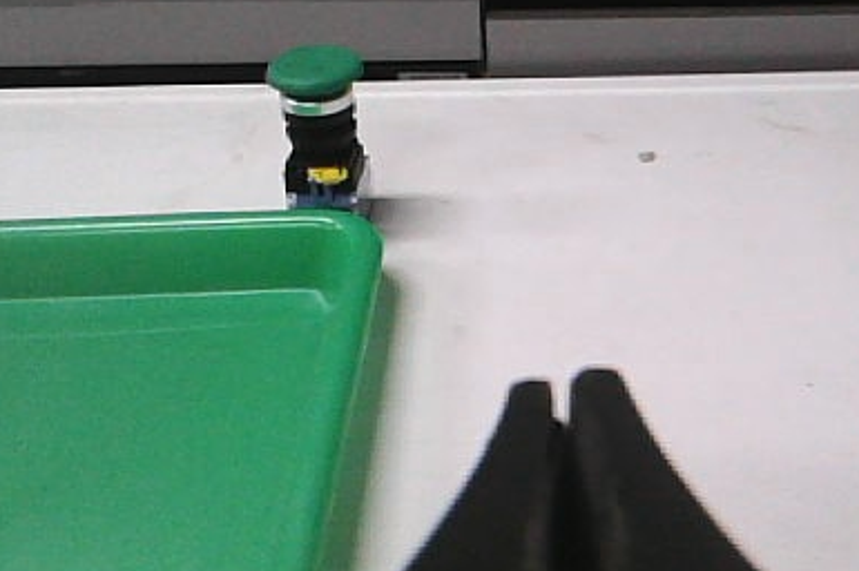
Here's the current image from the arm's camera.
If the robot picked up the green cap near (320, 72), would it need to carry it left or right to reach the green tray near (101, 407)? Left.
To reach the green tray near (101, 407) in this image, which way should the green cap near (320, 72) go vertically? Down.
